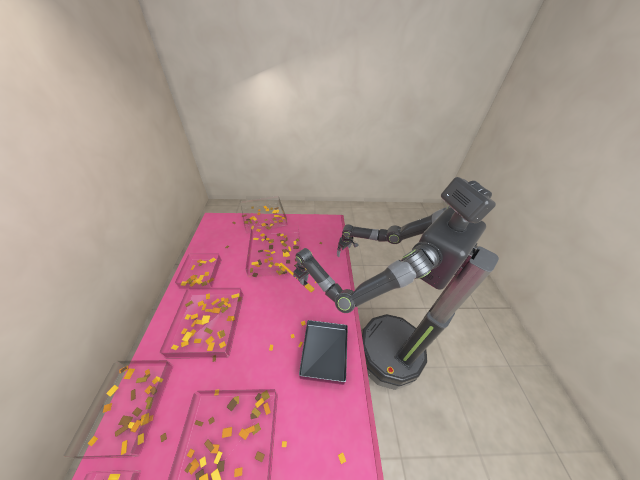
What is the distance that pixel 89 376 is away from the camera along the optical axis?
5.331 feet

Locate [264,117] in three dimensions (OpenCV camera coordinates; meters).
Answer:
(-0.645, -1.424, 2.748)

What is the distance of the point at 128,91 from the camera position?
1.951m

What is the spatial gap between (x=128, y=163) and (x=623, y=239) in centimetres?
367.3

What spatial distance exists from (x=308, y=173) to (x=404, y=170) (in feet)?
4.374

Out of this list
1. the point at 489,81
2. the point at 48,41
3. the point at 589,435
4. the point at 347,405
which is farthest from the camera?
the point at 489,81

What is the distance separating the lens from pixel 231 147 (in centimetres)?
298.8

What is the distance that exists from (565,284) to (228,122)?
3.628 m

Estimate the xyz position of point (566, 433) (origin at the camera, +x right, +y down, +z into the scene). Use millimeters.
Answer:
(1794, 1408, 1721)

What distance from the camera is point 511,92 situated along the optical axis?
8.032 feet

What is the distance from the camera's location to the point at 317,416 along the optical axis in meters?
1.125

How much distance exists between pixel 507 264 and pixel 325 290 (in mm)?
2385

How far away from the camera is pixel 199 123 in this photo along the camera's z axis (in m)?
2.776

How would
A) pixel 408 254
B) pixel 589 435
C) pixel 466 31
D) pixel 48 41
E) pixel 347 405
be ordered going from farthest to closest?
pixel 466 31
pixel 589 435
pixel 48 41
pixel 347 405
pixel 408 254

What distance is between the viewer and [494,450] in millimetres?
1638

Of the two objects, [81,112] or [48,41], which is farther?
[81,112]

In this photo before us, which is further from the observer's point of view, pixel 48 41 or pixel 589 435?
pixel 589 435

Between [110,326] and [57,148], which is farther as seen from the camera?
[110,326]

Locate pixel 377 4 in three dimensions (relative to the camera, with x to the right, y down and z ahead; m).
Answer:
(0.513, -2.101, 2.109)

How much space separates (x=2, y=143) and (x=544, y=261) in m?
3.715

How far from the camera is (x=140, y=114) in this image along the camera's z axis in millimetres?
2092

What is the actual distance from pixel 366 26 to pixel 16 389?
11.661 feet

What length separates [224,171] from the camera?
3.220m
